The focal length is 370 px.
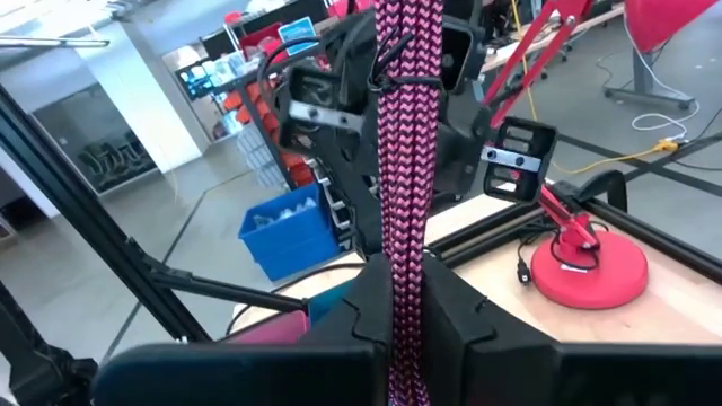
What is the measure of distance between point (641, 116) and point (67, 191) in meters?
3.023

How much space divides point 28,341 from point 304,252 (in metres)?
1.734

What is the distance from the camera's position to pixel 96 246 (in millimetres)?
510

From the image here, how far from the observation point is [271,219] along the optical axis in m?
2.580

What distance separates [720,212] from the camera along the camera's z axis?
1534mm

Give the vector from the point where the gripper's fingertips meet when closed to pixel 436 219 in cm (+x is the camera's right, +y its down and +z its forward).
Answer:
(15.0, 1.3, 68.6)

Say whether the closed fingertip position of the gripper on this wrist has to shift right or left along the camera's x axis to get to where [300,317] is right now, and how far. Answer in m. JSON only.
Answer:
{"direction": "left", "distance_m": 0.114}

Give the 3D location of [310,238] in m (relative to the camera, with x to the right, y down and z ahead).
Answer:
(-0.322, 0.209, 2.281)

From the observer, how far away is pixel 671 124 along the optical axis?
219.0 centimetres

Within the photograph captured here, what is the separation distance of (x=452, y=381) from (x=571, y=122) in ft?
10.372

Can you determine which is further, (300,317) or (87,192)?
(300,317)

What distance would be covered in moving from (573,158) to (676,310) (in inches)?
85.88

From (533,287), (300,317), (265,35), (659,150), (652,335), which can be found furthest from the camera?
(265,35)

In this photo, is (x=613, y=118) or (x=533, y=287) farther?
(x=613, y=118)

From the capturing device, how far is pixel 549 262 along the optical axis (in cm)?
54.5

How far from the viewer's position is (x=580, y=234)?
1.675 ft

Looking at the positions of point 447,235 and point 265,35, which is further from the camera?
point 265,35

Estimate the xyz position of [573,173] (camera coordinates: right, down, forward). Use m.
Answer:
(1.288, -0.195, 2.201)

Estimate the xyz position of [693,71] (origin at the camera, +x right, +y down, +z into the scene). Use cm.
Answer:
(230.6, -93.1, 251.1)

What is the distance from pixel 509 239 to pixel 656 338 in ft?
0.861

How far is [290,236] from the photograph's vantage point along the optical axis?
2262 millimetres

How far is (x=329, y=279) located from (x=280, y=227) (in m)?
1.540

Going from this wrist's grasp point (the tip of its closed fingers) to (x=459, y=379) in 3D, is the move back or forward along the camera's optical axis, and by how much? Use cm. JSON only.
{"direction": "back", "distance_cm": 4.8}

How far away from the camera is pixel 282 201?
255.2 centimetres

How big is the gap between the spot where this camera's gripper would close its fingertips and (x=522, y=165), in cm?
17.2

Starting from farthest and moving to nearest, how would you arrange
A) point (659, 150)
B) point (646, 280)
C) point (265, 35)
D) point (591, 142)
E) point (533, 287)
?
point (265, 35) > point (591, 142) > point (659, 150) > point (533, 287) > point (646, 280)

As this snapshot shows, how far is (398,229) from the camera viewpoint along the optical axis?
0.289ft
